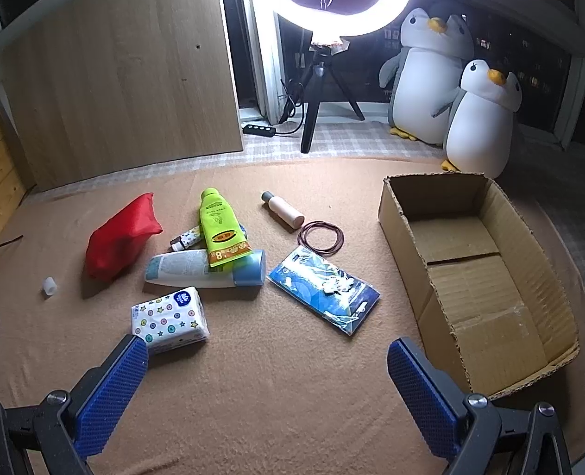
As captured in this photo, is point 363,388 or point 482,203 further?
point 482,203

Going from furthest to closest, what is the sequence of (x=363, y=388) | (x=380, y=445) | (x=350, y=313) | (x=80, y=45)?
(x=80, y=45) > (x=350, y=313) > (x=363, y=388) > (x=380, y=445)

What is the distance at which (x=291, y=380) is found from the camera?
233 millimetres

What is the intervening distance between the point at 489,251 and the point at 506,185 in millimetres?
201

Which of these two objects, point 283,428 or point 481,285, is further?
point 481,285

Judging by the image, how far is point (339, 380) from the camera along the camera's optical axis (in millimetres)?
230

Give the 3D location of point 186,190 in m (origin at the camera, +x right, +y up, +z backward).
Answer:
(-0.167, 0.076, -0.432)

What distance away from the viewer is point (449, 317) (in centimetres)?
26.0

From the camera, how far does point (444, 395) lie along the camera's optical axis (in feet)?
0.220

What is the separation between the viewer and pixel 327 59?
1.403 feet

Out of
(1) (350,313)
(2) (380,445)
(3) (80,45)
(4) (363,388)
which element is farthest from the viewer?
(3) (80,45)

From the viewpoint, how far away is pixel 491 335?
238 millimetres

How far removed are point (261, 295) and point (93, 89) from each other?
508 mm

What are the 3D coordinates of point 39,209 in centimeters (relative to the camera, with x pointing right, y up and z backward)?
(-56.3, 7.6, -45.6)

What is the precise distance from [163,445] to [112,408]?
186 mm

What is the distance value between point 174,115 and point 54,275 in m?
0.344

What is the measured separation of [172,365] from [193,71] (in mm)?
450

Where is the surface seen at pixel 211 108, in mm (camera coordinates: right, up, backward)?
(-138, 231, -456)

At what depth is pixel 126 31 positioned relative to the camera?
1.135 feet

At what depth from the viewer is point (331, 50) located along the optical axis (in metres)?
0.434

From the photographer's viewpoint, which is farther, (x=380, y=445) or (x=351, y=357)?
(x=351, y=357)

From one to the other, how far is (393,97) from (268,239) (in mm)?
385

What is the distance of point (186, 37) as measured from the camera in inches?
14.67
